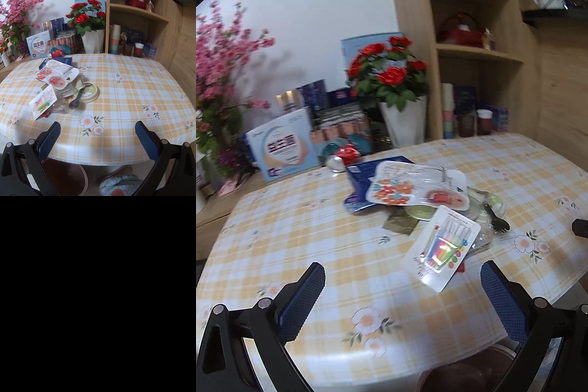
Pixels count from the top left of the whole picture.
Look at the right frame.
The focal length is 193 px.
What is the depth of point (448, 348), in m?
0.175
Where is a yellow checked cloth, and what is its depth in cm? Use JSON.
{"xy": [308, 225], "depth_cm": 36.7}
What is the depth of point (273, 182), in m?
0.648
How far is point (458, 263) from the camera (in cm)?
24.0
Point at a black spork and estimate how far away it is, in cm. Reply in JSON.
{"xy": [496, 218], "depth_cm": 28.5}
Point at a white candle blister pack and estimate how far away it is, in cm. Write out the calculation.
Position in the image: (443, 246)
Edges: (420, 280), (463, 215)
Span in the image = √((463 − 420)² + (280 − 215)²) = 78 px
Physical span ≈ 11.0 cm
Distance = focal length × physical span ÷ span in the image = 193 × 11.0 ÷ 78 = 27.2 cm
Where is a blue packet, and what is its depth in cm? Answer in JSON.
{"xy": [361, 181], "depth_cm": 36.1}
